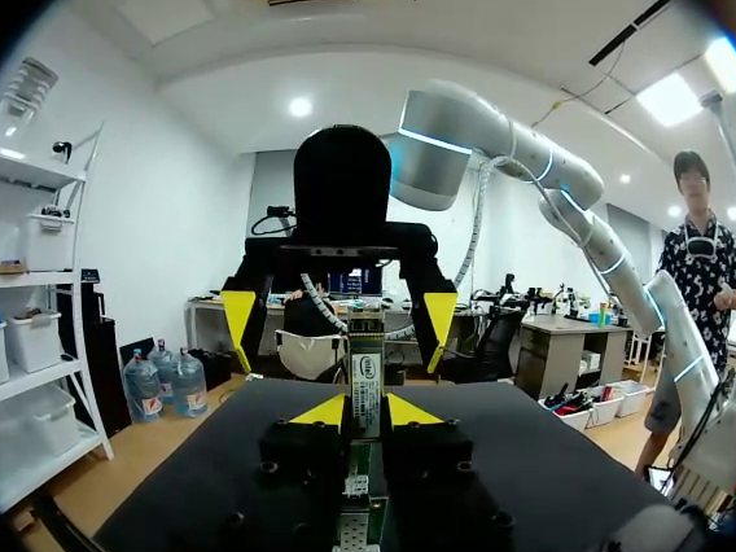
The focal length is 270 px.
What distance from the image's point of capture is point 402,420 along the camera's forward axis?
0.092 m

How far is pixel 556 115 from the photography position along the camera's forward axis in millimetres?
1619

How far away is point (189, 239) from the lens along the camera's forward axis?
2.254 m

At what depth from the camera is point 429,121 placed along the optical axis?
0.895 feet

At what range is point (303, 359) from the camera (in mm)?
1652

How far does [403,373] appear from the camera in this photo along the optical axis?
2.264 m

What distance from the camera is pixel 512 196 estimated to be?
301.1cm

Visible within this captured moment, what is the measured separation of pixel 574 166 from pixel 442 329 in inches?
18.69

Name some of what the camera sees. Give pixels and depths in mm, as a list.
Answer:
- optical module [367, 373]: 107 mm

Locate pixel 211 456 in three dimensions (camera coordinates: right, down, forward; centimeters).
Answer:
(-22.6, 25.6, 28.0)

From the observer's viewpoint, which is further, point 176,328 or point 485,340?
point 176,328

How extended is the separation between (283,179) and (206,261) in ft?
4.503

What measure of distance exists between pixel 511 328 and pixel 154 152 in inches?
125.36

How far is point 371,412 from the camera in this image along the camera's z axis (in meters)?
0.107

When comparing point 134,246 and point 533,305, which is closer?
point 134,246

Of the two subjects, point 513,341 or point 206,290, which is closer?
point 513,341

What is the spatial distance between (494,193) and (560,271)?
132.1 cm

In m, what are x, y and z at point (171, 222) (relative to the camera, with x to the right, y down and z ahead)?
(-1.766, -0.518, 1.970)
